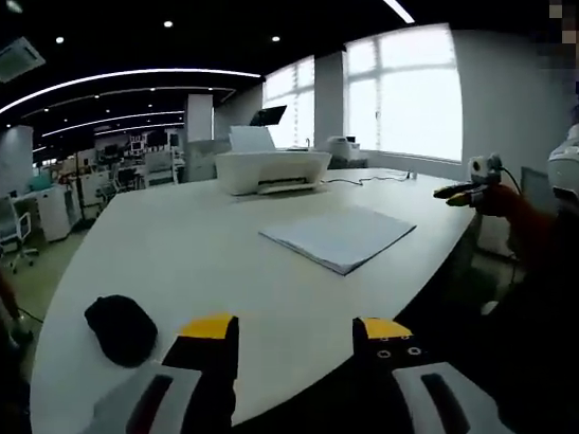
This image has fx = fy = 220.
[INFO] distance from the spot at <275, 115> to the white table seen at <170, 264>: 3.02 m
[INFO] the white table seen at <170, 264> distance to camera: 0.30 m
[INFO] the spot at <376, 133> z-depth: 2.69 m
